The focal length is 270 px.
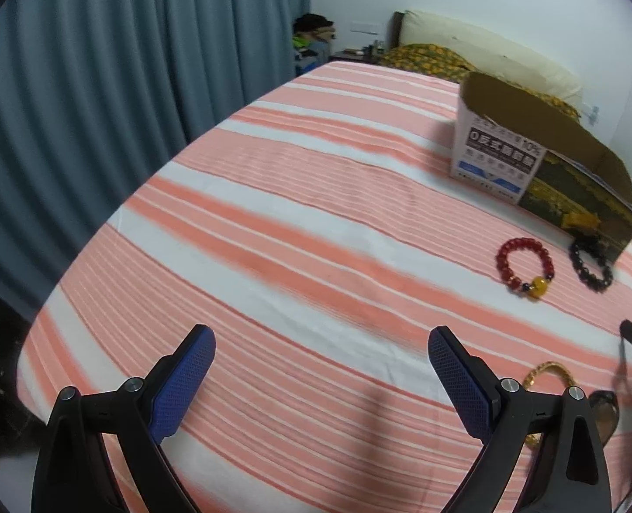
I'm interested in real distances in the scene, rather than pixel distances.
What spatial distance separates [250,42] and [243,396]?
1784mm

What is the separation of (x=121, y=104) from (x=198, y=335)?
1195 mm

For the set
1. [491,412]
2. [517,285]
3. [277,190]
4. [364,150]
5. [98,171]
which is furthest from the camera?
[98,171]

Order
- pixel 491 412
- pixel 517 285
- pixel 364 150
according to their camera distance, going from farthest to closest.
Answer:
pixel 364 150 > pixel 517 285 > pixel 491 412

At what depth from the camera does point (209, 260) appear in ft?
0.627

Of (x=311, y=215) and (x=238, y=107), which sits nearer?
(x=311, y=215)

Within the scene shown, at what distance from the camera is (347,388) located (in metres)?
0.138

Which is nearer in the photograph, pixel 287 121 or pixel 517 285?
pixel 517 285

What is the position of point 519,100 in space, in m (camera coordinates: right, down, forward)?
(0.312, -0.239, 0.274)

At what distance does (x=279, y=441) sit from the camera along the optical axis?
4.70 inches

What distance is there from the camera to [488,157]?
218mm

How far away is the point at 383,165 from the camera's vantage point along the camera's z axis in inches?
10.38

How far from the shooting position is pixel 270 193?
237 millimetres

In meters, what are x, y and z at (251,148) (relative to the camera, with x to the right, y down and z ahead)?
(-0.074, -0.123, 0.285)

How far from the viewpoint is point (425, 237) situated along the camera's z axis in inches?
8.12

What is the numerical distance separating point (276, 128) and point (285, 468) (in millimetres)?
347

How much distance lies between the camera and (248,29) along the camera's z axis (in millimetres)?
1144

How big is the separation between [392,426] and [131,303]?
0.639ft

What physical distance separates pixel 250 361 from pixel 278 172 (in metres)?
0.181

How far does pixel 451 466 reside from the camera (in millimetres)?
104

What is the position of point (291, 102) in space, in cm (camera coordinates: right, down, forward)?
(-3.9, -24.1, 37.3)

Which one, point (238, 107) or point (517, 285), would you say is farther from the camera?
point (238, 107)

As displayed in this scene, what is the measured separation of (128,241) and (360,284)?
20.5cm
